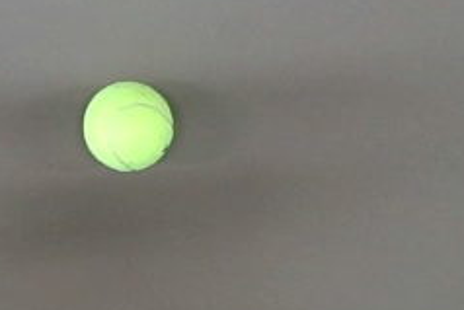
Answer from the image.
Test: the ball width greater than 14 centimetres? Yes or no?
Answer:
no
